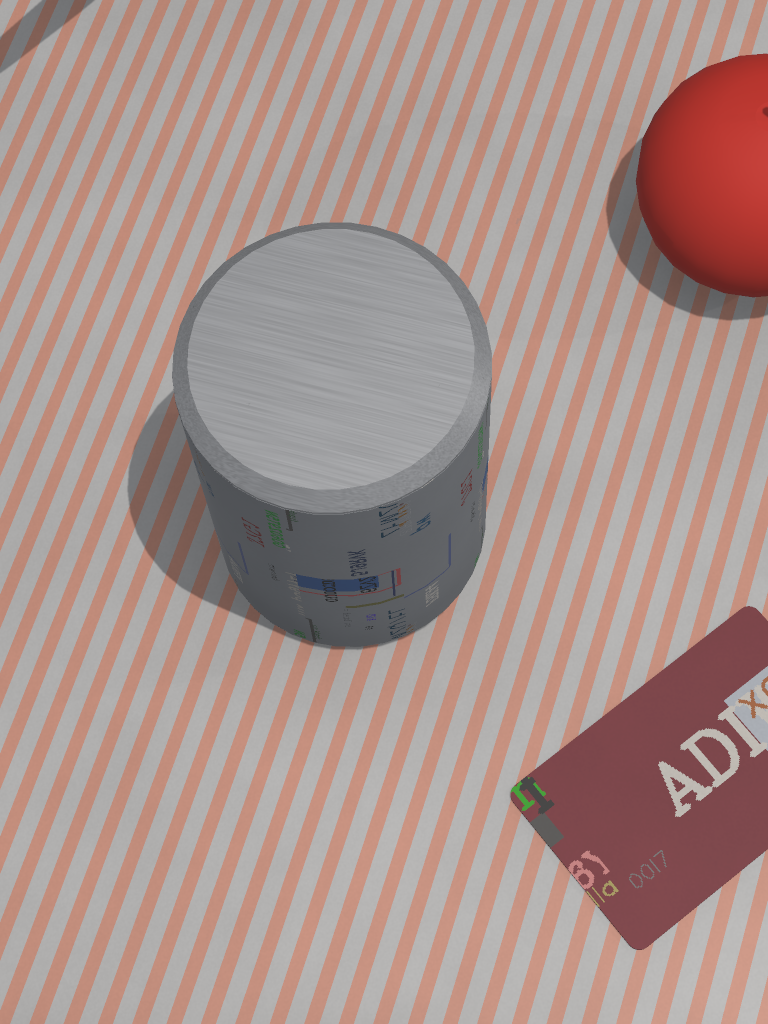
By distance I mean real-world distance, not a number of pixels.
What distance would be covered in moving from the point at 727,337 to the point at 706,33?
0.338 feet

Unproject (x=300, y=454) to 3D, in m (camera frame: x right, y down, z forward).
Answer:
(-0.019, -0.013, 0.457)

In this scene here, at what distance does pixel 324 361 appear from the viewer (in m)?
0.465

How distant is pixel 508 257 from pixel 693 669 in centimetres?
13.5

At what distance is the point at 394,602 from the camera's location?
20.58 inches

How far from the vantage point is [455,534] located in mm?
507

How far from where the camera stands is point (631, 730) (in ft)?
1.785

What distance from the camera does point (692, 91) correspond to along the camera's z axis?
553 millimetres

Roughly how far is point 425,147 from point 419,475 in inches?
7.27

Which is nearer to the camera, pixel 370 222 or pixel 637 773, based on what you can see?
pixel 637 773

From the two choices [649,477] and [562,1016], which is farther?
[649,477]

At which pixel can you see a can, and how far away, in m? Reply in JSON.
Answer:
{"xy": [339, 428], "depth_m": 0.459}

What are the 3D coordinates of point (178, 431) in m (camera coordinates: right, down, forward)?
(-0.059, -0.023, 0.580)

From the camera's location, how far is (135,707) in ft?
1.809

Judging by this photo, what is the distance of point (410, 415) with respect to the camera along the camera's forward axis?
460 millimetres

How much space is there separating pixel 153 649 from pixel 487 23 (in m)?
0.222

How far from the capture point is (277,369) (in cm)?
46.5

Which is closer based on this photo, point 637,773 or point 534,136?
point 637,773
